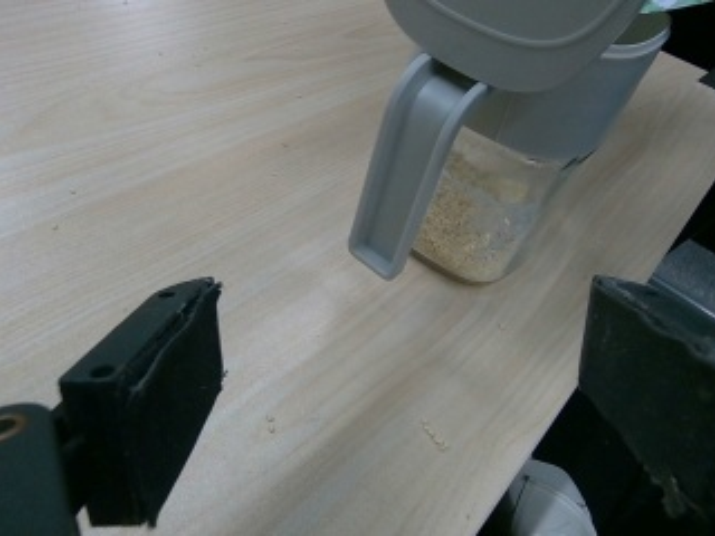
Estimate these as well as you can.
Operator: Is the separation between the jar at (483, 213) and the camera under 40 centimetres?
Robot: Yes.
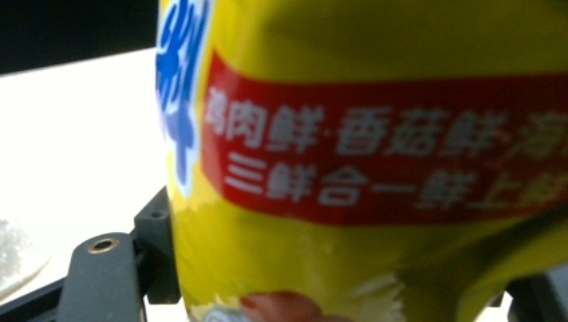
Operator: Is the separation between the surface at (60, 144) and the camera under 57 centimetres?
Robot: Yes.
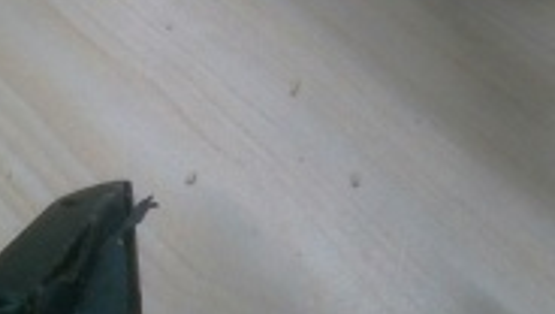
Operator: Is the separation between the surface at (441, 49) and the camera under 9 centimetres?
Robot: No.
